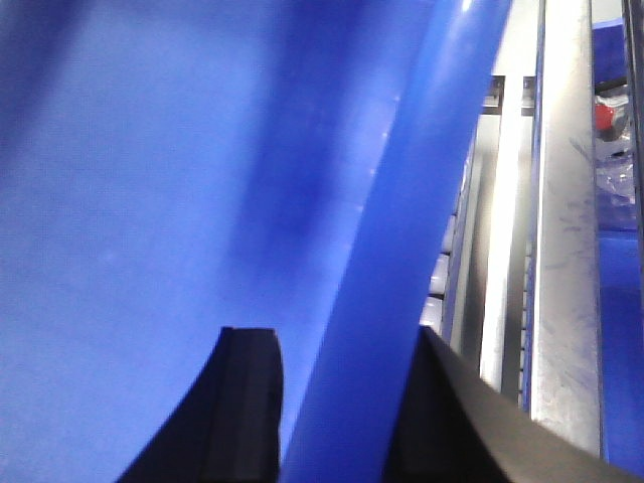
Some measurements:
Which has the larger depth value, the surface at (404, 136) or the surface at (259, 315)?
In terms of distance to the camera, between the surface at (404, 136) and the surface at (259, 315) the larger belongs to the surface at (259, 315).
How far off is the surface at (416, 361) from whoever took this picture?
The distance between the camera and the surface at (416, 361) comes out to 0.097m.
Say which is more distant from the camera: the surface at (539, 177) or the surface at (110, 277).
Of the surface at (539, 177) and the surface at (110, 277), the one sitting further away is the surface at (539, 177).
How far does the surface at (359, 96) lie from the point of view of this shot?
Measured from the camera, the surface at (359, 96) is 0.274m away.
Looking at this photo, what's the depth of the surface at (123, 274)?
From the lens, the surface at (123, 274) is about 0.256m away.
